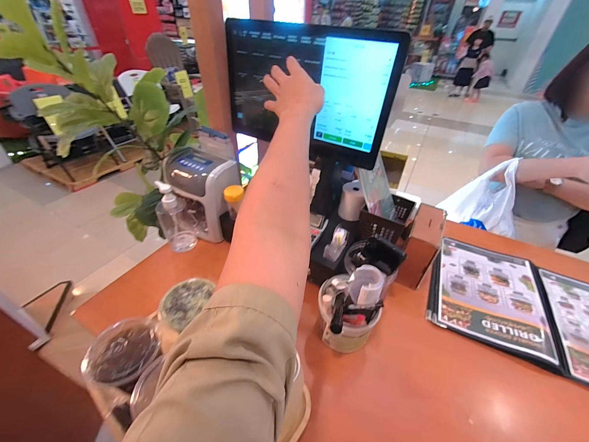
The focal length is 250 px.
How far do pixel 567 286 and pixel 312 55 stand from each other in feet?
2.815

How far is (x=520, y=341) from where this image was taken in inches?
20.33

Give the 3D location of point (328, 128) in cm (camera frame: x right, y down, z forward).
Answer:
(7.3, -19.7, 53.2)

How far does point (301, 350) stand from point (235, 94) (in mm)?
597

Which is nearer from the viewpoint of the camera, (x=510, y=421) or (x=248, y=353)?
(x=248, y=353)

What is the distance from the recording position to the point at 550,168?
2.553ft

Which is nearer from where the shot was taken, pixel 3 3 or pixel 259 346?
pixel 259 346

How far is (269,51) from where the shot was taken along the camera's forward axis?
1.689ft

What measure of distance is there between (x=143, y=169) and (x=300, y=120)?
806 millimetres

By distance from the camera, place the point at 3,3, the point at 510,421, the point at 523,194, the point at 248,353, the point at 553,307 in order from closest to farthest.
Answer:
the point at 248,353, the point at 510,421, the point at 3,3, the point at 553,307, the point at 523,194

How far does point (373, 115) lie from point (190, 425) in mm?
505

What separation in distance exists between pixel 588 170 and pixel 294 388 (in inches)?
37.79

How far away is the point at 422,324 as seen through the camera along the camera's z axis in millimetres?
548

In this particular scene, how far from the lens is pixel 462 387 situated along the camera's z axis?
17.95 inches

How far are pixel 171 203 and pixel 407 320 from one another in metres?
0.614

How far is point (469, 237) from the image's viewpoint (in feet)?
2.762

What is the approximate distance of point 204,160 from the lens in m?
0.667

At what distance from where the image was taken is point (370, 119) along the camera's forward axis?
1.575 feet

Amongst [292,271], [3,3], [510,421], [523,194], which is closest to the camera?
[292,271]

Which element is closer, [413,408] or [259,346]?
[259,346]

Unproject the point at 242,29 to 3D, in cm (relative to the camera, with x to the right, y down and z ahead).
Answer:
(-10.7, -39.5, 51.5)

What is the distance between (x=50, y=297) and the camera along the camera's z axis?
1.665 metres

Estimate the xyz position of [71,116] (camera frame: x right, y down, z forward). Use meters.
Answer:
(-0.647, -0.303, 0.726)
